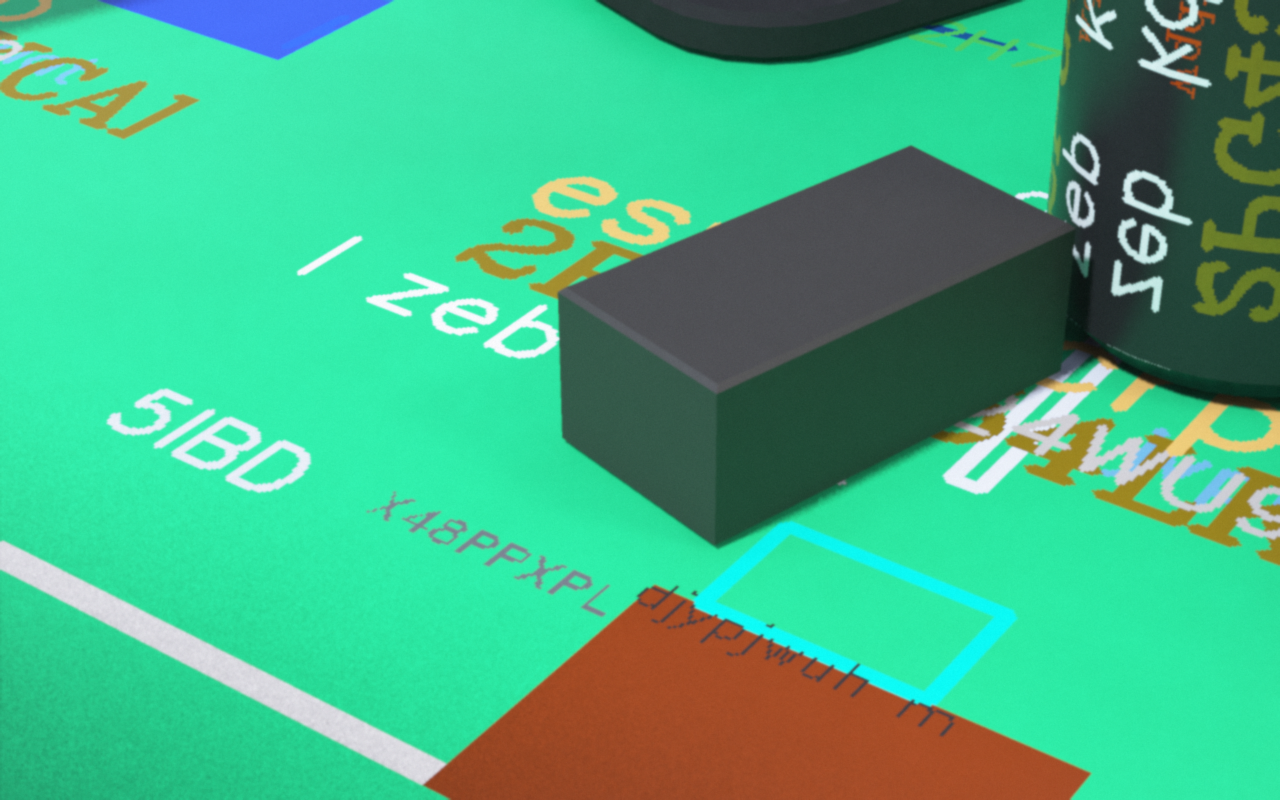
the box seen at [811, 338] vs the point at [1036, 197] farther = point at [1036, 197]
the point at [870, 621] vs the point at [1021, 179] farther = point at [1021, 179]
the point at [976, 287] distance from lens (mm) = 330
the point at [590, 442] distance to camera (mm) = 333
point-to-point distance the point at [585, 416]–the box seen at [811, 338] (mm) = 36
